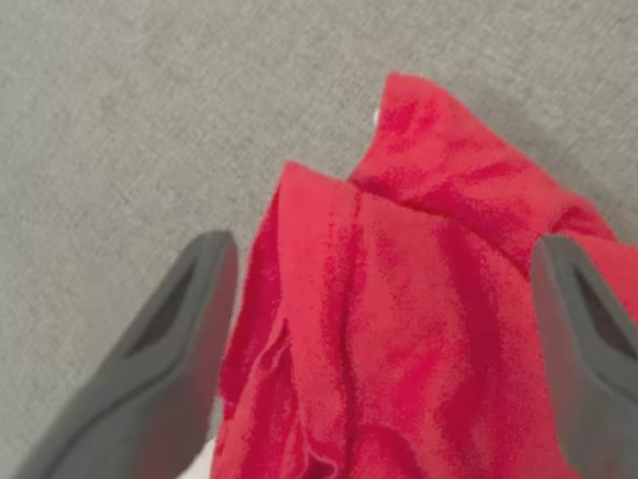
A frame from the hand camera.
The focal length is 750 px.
Quick one: depth of pixel (x=23, y=40)? A rough figure will do.
Answer: 33 cm
For the log: distance between pixel (x=23, y=40) and pixel (x=141, y=68)? A rough figure will do.
Answer: 8 cm
Find the depth of pixel (x=293, y=100). A rough figure will do.
Answer: 25 cm
What depth does the camera see pixel (x=141, y=68) at? A rough figure will do.
Answer: 29 cm
